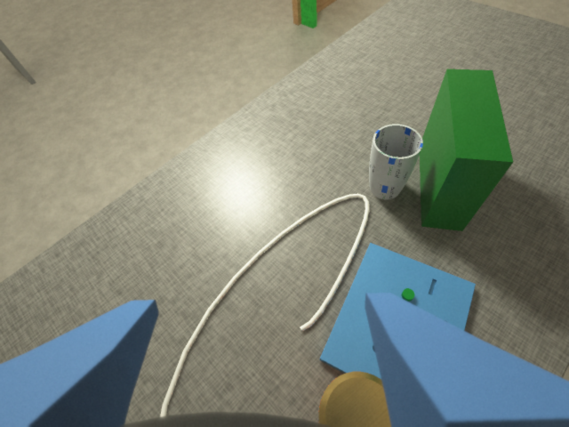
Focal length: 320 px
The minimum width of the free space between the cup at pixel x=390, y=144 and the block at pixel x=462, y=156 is 19 millimetres.
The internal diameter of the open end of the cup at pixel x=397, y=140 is 51 millimetres.
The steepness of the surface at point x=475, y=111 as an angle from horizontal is 0°.
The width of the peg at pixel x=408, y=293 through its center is 13 millimetres.
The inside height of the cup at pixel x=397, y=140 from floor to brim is 81 millimetres.
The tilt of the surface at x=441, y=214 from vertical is 0°.
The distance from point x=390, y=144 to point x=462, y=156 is 120 millimetres.
